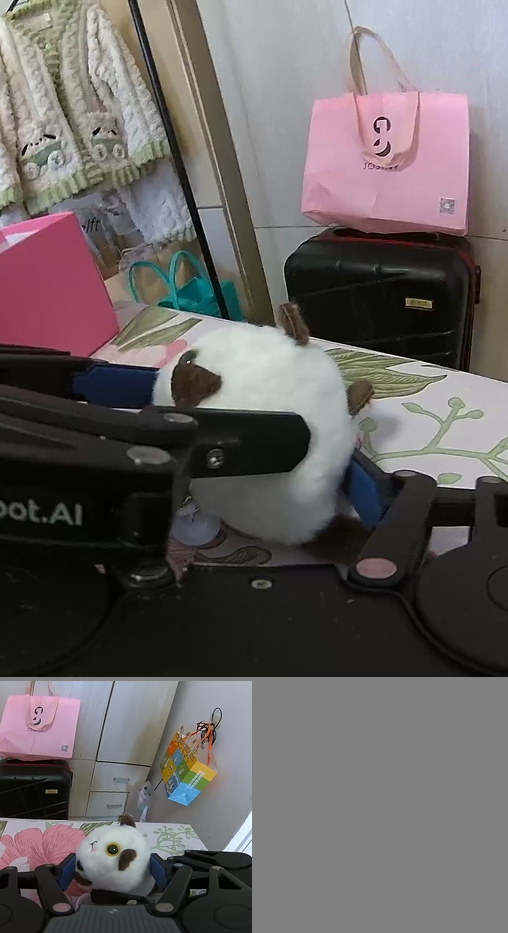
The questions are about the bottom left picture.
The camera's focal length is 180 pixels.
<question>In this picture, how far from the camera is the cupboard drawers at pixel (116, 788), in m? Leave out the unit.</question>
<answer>1.026</answer>
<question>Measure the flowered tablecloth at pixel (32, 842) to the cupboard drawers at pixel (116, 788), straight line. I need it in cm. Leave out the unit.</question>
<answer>85.8</answer>
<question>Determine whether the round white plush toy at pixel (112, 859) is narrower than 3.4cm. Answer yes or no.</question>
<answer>No</answer>
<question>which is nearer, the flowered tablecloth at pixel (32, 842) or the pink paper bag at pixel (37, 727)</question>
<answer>flowered tablecloth</answer>
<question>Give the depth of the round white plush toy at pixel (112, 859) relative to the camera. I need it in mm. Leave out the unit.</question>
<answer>129</answer>
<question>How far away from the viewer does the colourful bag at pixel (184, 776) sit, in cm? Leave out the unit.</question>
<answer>57.1</answer>
